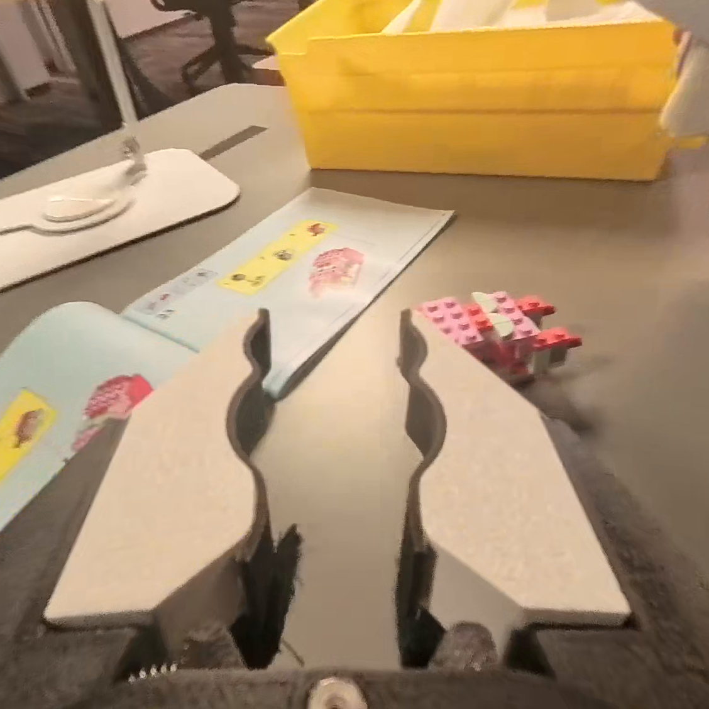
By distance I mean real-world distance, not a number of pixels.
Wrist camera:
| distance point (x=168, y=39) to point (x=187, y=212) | 451.7 cm |
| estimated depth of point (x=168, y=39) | 400.6 cm |
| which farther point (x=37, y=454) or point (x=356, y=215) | point (x=356, y=215) |
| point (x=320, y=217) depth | 37.4 cm |
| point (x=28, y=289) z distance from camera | 33.9 cm |
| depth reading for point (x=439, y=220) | 34.9 cm |
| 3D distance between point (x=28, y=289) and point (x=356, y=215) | 23.1 cm |
